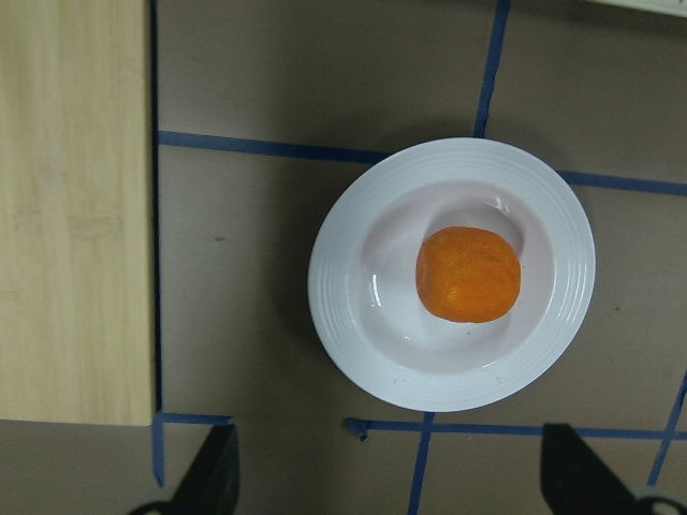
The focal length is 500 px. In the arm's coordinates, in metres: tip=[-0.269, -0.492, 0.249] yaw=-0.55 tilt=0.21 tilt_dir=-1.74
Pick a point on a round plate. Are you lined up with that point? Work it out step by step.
Round plate: at (423, 362)
Spot straight below the gripper: (339, 247)
Offset right in the image ~ 0.072 m
Offset up in the image ~ -0.108 m
Image right, in the arm's axes = (cos(yaw), sin(yaw)) = (cos(-0.55), sin(-0.55)) = (0.853, -0.523)
Image up, in the arm's axes = (-sin(yaw), cos(yaw)) = (0.523, 0.853)
Move = offset right * image right + offset up * image up = 0.072 * (0.853, -0.523) + (-0.108) * (0.523, 0.853) = (0.005, -0.130) m
Goal = tip + move = (-0.269, -0.492) + (0.005, -0.130) = (-0.264, -0.622) m
Distance to move = sqrt(0.005**2 + (-0.130)**2) = 0.130 m
Lined up (within 0.02 m)? 0.130 >= 0.02, so no
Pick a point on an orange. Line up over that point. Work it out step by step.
Orange: at (468, 267)
Spot straight below the gripper: (339, 247)
Offset right in the image ~ 0.089 m
Offset up in the image ~ -0.008 m
Image right, in the arm's axes = (cos(yaw), sin(yaw)) = (cos(-0.55), sin(-0.55)) = (0.853, -0.523)
Image up, in the arm's axes = (-sin(yaw), cos(yaw)) = (0.523, 0.853)
Move = offset right * image right + offset up * image up = 0.089 * (0.853, -0.523) + (-0.008) * (0.523, 0.853) = (0.072, -0.053) m
Goal = tip + move = (-0.269, -0.492) + (0.072, -0.053) = (-0.197, -0.545) m
Distance to move = sqrt(0.072**2 + (-0.053)**2) = 0.089 m
Lined up before the move (within 0.02 m)? 0.089 >= 0.02, so no
